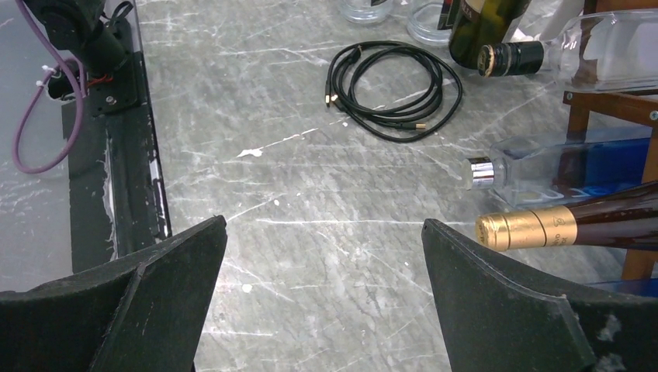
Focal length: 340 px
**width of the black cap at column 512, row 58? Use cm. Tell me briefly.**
That'd be about 2.8 cm.

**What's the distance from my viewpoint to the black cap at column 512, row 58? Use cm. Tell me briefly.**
It's 29.3 cm away.

